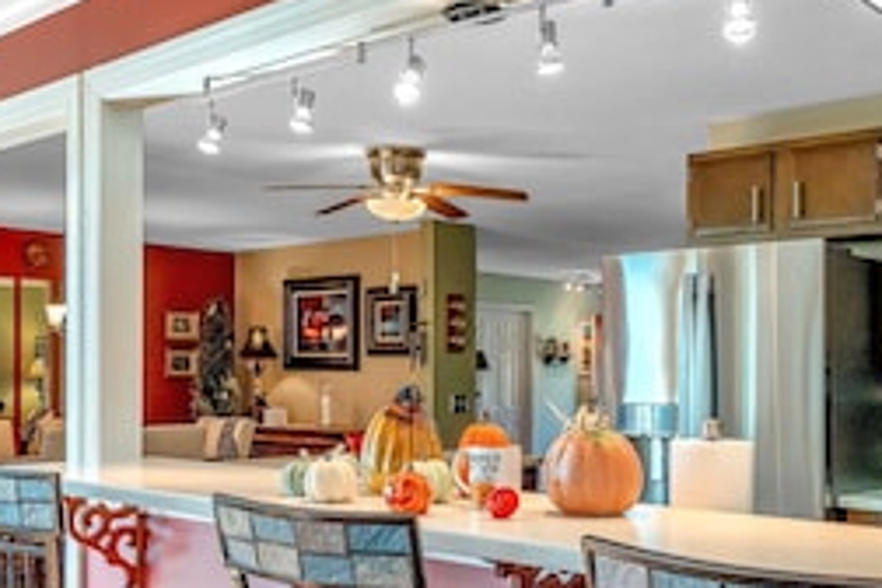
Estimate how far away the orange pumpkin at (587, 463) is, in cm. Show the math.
Edges: (591, 410), (591, 518)
True size ≈ 19.2 cm
Apparent size = 518 - 410 = 108 px
Focal length ≈ 1130 px
Depth = focal length × true size / apparent size = 1130 × 19.2 / 108 = 200.9 cm
